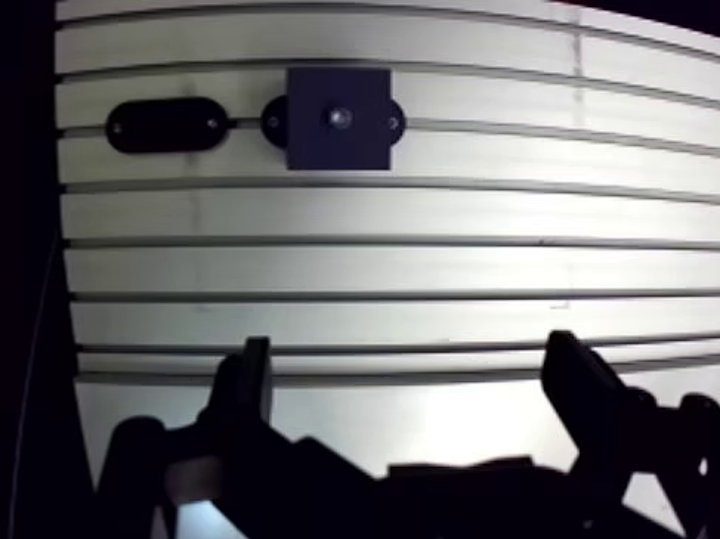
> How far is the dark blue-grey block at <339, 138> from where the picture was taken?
Along the camera's viewing axis, the dark blue-grey block at <339, 138> is 395 millimetres out.
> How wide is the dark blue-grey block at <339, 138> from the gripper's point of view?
The dark blue-grey block at <339, 138> measures 71 millimetres across.
